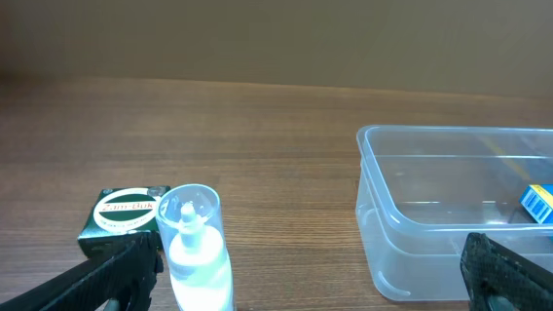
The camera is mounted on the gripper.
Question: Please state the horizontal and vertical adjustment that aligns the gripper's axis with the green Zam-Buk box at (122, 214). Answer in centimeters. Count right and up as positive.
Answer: (-17.0, -11.4)

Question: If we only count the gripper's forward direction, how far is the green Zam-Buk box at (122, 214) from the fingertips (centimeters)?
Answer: 15.0

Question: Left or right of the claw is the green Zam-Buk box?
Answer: left

